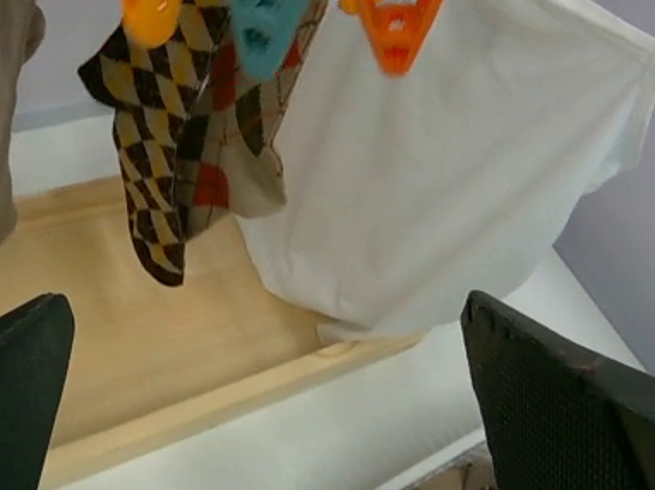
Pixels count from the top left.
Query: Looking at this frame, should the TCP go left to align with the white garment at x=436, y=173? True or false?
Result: False
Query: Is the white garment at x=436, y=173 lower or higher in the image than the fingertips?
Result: Higher
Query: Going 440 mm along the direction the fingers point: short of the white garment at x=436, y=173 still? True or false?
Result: False
